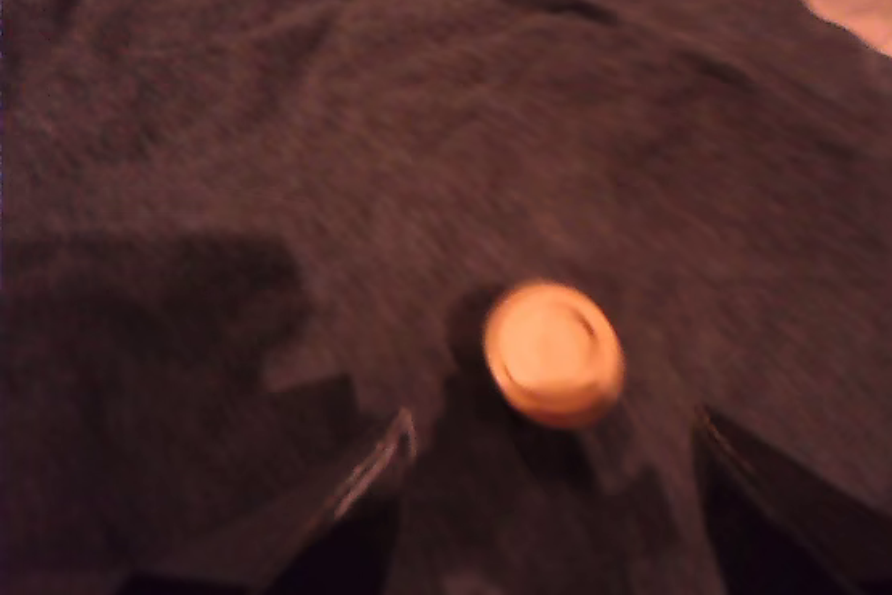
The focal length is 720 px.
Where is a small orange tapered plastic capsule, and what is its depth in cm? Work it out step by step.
Pixel: (553, 349)
Opposite edges: (502, 392), (606, 318)
Apparent size = sqrt((606 - 502)^2 + (392 - 318)^2) = 128 px
Actual size ≈ 3.0 cm
Depth = focal length * actual size / apparent size = 720 * 3.0 / 128 = 16.9 cm
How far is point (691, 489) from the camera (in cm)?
18.3
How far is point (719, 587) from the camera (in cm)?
17.1
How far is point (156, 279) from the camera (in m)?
0.19
